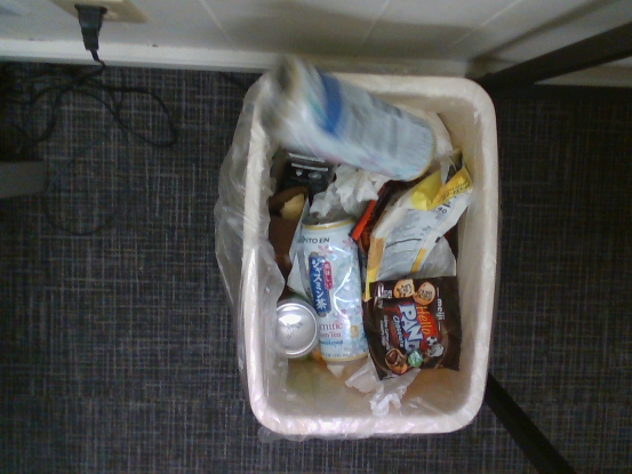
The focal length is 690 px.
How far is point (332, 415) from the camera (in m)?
0.624
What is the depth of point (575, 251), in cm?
103.8
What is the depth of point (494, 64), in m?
0.888
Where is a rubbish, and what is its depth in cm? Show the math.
Position in the image: (412, 327)
Edges: (365, 331), (460, 323)
Apparent size = √((460 − 365)² + (331 − 323)²) = 95 px
Actual size ≈ 9.3 cm
Depth = focal length × actual size ÷ apparent size = 690 × 9.3 ÷ 95 = 67.5 cm
